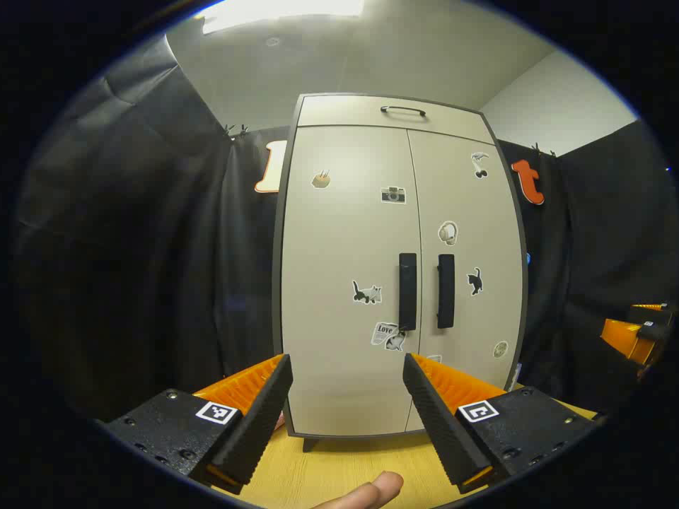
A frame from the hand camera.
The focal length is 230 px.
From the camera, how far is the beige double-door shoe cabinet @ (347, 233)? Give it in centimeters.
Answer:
38.2 centimeters
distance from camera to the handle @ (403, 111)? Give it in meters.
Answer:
0.427 meters
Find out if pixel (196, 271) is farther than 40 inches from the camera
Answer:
No
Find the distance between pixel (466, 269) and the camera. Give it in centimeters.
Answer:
37.3 centimeters
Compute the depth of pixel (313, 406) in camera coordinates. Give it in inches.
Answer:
13.5 inches
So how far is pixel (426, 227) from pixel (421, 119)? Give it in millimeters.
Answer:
314 millimeters
